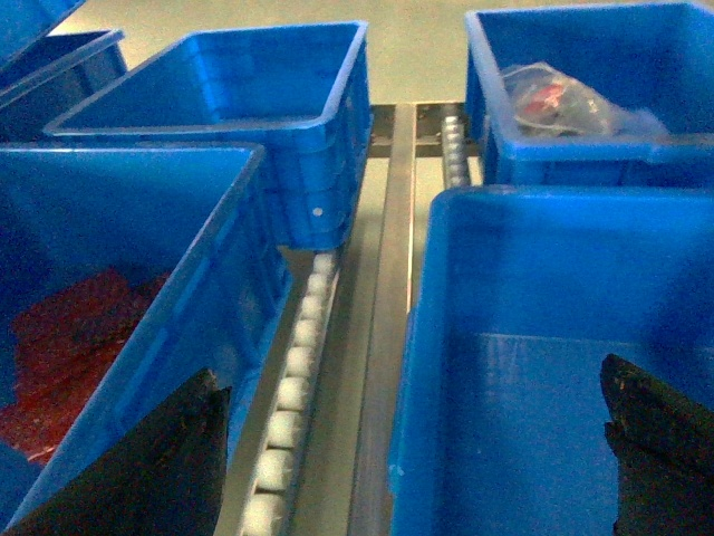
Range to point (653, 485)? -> 0.082 meters
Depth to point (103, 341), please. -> 0.417 meters
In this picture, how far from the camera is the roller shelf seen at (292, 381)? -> 0.421 meters
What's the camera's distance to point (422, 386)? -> 0.214 meters
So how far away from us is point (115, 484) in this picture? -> 0.065 meters
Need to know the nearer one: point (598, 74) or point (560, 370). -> Point (560, 370)
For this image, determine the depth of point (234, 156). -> 0.420 meters
